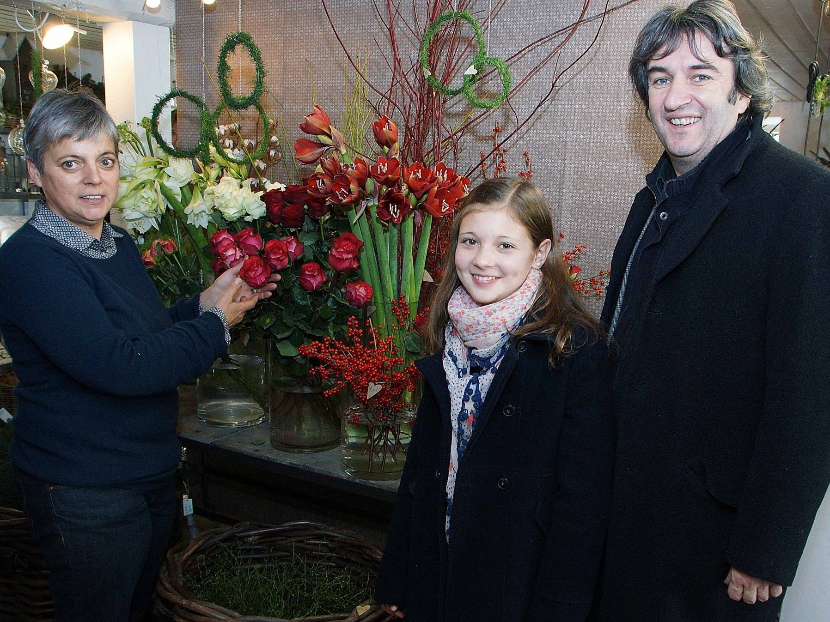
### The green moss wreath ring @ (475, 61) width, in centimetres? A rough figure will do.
23 centimetres

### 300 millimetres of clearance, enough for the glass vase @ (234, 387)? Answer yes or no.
yes

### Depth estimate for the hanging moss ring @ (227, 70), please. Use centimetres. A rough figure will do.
341 centimetres

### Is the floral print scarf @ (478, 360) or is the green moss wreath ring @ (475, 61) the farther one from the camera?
the green moss wreath ring

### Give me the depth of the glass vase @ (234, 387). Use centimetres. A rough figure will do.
337 centimetres

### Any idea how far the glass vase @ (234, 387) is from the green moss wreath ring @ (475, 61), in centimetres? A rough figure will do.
117 centimetres

